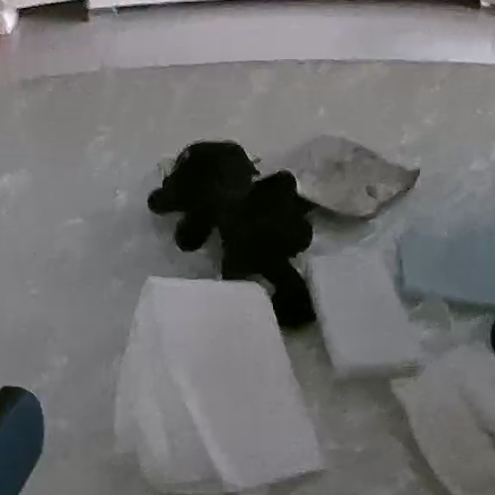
### To put the white foam block at pixel column 366, row 315 dead centre, is aiming the camera a bit more to the right the correct fix?
yes

### Suppose a toy car drives from the grey cushion at pixel column 351, row 175 straight to the photo's left side. Does it have to cross the middle of the photo?
yes

### In a swap of the black plush toy and the white foam block at pixel column 366, row 315, is the black plush toy's trip across the image toward the right or left?
right

### Which half of the photo should I crop off to keep the grey cushion at pixel column 351, row 175, left or right?
left

### With pixel rows counted downward from the top edge, which has the smaller row number, the black plush toy or the white foam block at pixel column 366, row 315?
the black plush toy

### Which side of the image, right or left, is farther from the ribbed white cloth at pixel column 459, row 434?
left

